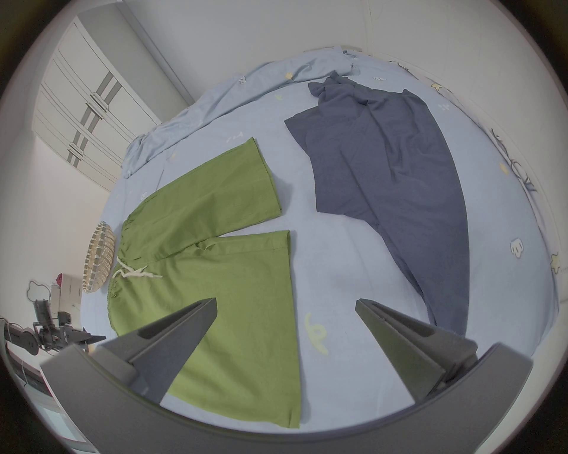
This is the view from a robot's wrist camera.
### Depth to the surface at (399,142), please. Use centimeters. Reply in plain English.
Seen from the camera, the surface at (399,142) lies at a depth of 21.3 cm.

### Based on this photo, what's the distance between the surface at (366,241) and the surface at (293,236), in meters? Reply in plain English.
The surface at (366,241) and the surface at (293,236) sit about 0.095 m from each other.

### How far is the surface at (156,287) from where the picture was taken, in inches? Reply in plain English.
The surface at (156,287) has a depth from the camera of 8.8 in.

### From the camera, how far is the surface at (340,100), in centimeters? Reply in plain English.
The surface at (340,100) has a depth from the camera of 28.7 cm.

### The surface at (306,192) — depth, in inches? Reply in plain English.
Measured from the camera, the surface at (306,192) is 9.1 in away.

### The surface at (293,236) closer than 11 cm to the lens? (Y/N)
N.

